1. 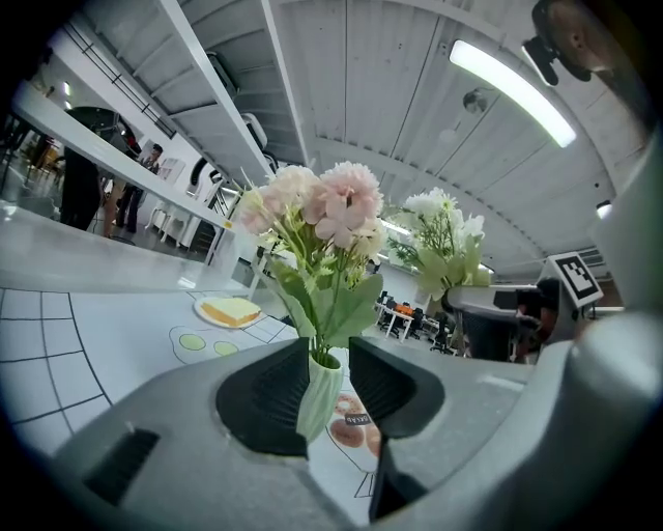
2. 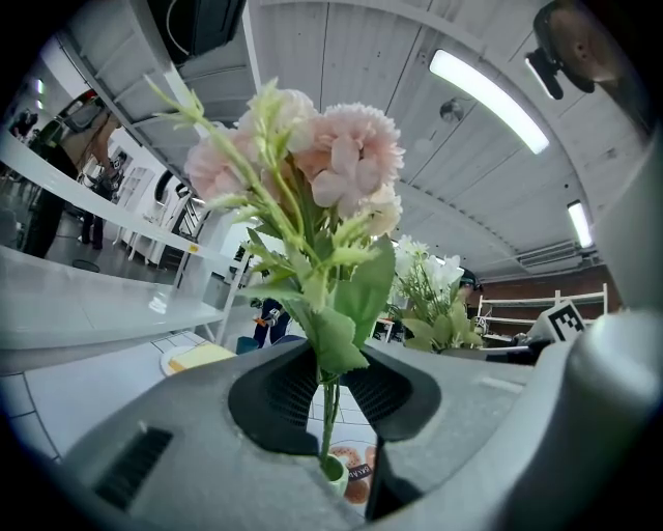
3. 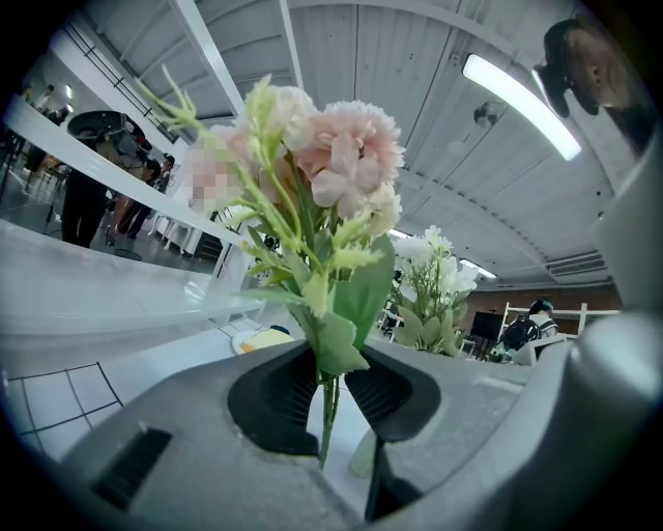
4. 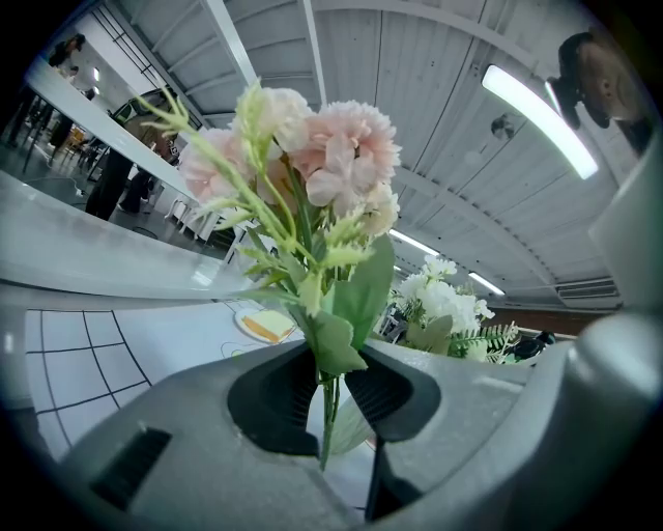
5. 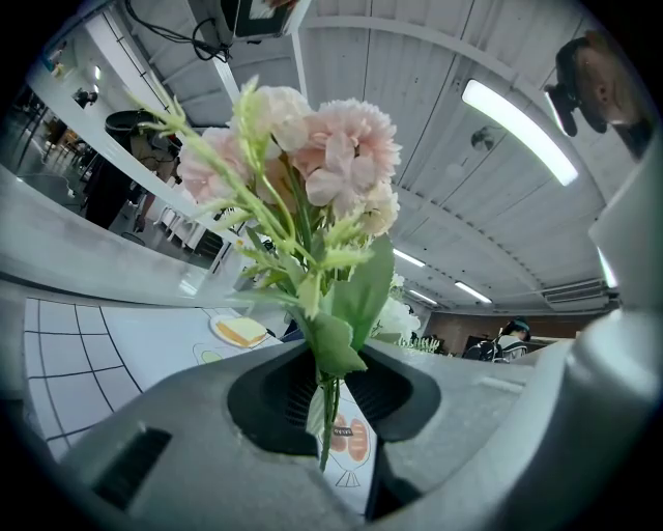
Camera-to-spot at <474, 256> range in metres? 2.45 metres
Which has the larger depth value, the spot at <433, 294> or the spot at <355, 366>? The spot at <433, 294>
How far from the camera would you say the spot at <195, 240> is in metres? 2.87 metres
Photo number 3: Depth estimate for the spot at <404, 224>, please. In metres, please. 3.37 metres
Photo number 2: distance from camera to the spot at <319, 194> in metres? 0.08 metres
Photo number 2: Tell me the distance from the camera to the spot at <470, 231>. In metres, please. 2.44 metres
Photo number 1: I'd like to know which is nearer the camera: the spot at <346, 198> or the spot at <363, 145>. The spot at <346, 198>
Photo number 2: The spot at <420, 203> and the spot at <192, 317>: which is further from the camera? The spot at <420, 203>
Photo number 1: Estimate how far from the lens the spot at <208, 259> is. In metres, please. 1.37 metres
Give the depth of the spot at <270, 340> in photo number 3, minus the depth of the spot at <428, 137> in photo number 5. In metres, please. -0.91 metres
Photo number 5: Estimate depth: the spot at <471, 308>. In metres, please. 3.74 metres
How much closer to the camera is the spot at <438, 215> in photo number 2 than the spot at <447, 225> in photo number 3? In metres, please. 0.41 metres
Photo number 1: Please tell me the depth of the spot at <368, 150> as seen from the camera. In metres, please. 2.02 metres
